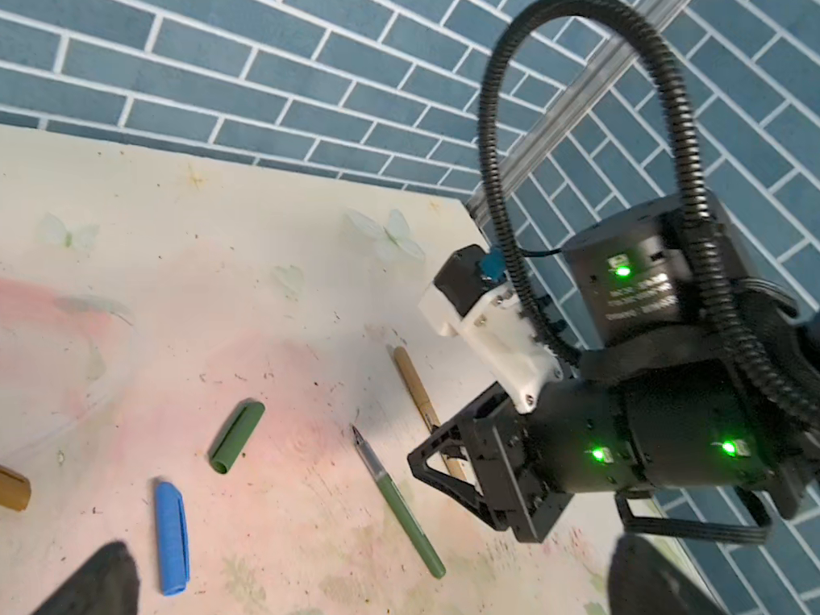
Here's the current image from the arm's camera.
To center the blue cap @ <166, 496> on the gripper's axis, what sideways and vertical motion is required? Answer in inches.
The gripper should go 4.8 inches left and 7.6 inches down.
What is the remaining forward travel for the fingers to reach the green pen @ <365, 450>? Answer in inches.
The green pen is 10.7 inches ahead.
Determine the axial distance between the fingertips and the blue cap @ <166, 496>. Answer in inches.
Around 7.0 inches forward.
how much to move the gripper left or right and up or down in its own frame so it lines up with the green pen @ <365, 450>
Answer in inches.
Shift 0.1 inches right and 10.0 inches down.
